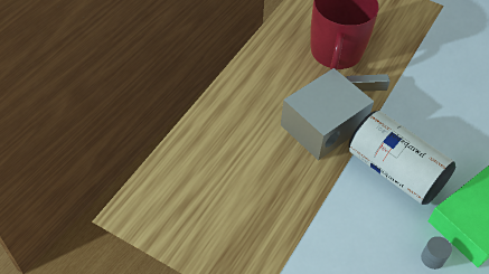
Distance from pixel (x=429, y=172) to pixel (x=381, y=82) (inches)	7.5 inches
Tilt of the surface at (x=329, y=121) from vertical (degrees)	90 degrees
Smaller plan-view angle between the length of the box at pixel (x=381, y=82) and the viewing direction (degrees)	83 degrees
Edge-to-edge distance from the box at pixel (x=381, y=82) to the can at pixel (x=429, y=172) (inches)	3.0 inches
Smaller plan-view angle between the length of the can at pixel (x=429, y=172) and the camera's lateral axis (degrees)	44 degrees
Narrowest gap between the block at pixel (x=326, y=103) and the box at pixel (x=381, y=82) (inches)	0.9 inches
